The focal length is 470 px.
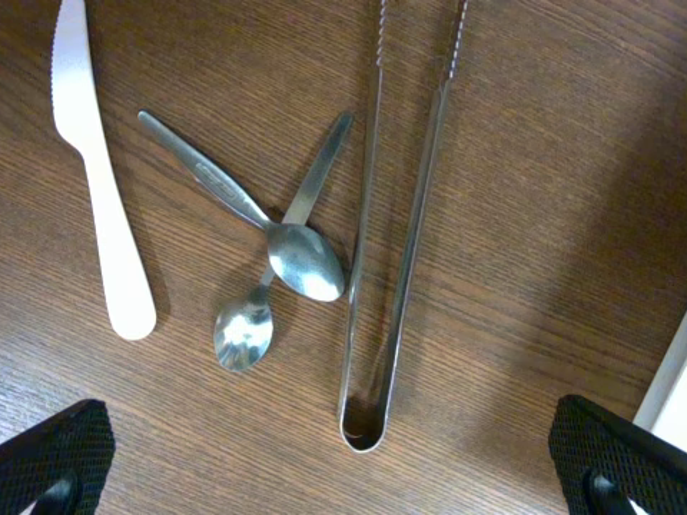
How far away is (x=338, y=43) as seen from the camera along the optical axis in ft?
0.772

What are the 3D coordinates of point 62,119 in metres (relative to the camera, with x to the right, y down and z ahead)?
(-0.138, -0.068, 0.223)

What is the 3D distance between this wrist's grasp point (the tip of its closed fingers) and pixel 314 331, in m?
0.135

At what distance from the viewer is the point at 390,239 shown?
233mm

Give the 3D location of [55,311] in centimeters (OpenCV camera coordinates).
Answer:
(-14.1, 2.6, 22.4)

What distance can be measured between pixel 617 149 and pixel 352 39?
0.484 ft

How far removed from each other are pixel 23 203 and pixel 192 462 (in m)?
0.152

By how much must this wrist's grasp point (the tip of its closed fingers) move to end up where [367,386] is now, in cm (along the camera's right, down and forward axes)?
(1.4, 3.0, 13.5)

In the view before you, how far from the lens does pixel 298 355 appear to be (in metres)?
0.229

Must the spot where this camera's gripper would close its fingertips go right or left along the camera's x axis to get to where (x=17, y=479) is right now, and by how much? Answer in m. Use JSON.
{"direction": "left", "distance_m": 0.045}

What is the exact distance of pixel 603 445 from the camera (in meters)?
0.079

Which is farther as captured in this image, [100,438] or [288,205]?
[288,205]

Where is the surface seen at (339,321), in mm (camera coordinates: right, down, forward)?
(-2, 32, 231)

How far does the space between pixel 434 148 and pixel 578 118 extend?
0.078 metres

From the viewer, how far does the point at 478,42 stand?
23.9 centimetres

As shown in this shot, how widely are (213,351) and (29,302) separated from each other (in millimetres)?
94

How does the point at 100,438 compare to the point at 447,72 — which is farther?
the point at 447,72

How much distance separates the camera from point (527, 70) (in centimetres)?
24.0

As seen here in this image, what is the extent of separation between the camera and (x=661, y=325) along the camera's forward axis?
23.9cm

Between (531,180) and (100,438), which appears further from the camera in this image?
(531,180)

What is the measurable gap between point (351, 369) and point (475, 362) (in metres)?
0.063

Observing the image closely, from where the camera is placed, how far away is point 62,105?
224 mm

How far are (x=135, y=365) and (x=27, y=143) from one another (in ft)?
0.401

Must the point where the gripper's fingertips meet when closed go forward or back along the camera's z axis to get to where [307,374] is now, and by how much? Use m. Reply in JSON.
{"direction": "forward", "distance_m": 0.134}

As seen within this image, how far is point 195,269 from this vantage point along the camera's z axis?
0.228 metres
